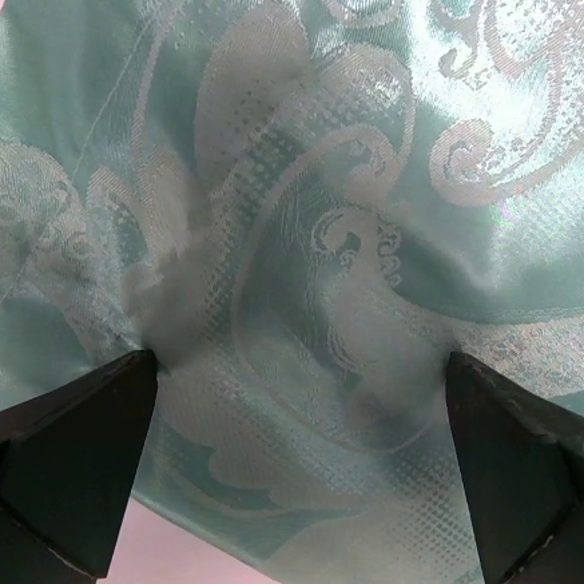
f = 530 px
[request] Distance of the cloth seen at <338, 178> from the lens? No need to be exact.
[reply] About 12 cm from the camera.
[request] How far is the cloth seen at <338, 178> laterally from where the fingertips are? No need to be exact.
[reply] For the cloth seen at <338, 178>: 1 cm to the right.
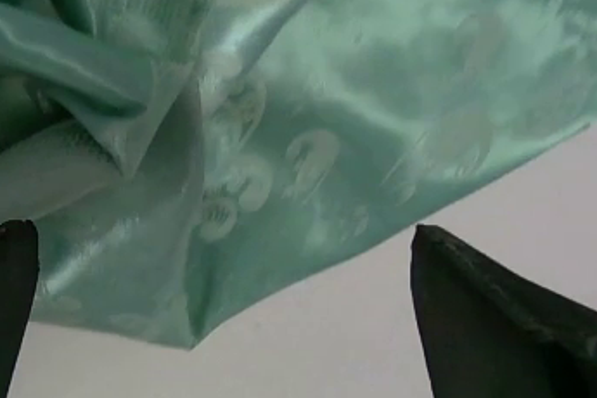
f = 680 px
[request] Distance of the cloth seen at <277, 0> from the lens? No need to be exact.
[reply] About 23 cm from the camera.
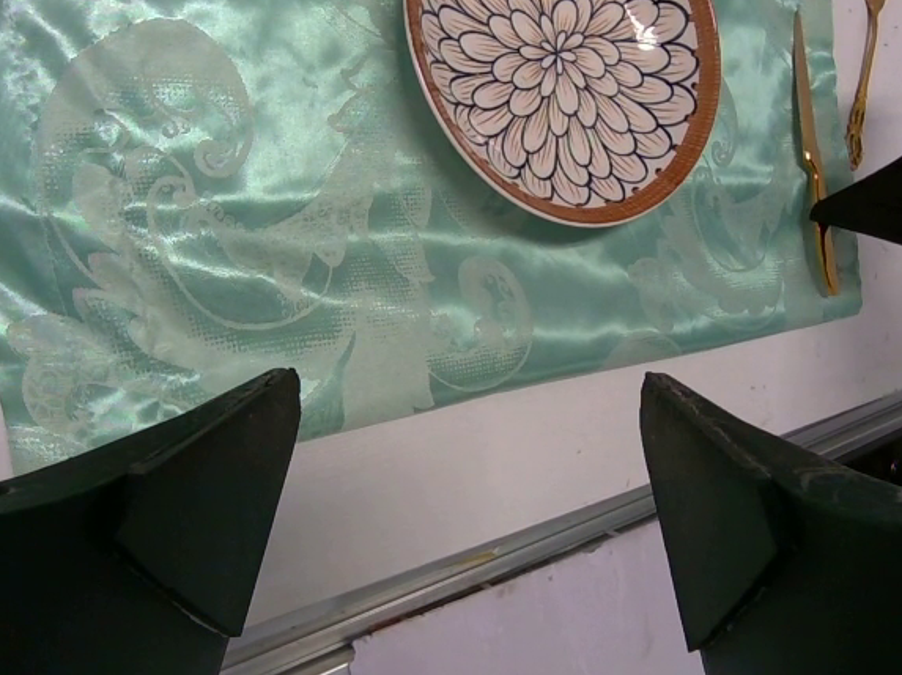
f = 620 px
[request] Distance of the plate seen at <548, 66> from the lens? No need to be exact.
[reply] About 36 cm from the camera.
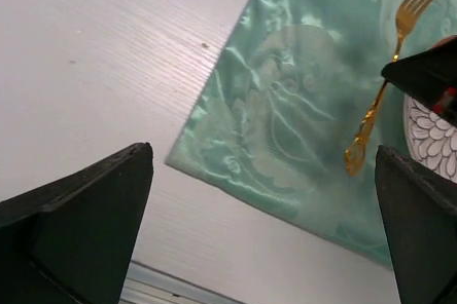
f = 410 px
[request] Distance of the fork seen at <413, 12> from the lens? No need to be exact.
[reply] About 37 cm from the camera.
